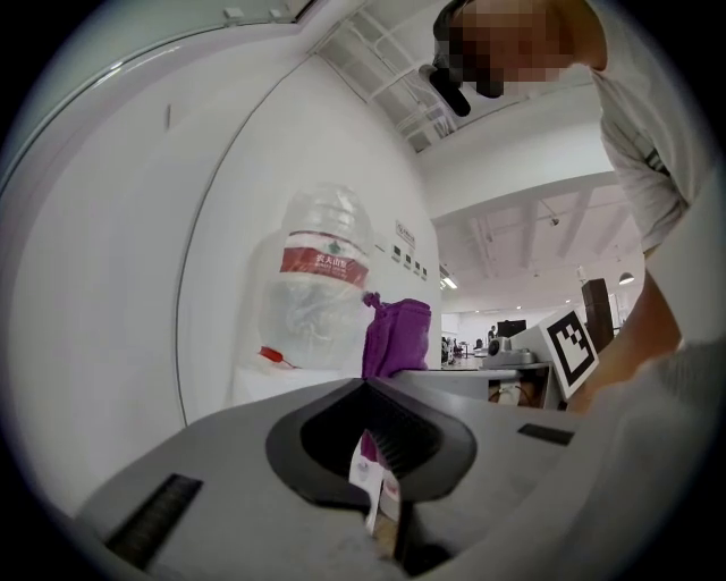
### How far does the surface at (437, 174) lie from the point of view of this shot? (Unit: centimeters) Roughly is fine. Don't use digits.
one hundred seventy-three centimetres

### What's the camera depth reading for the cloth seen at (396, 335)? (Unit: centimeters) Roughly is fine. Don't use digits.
thirteen centimetres

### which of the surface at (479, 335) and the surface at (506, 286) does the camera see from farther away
the surface at (479, 335)

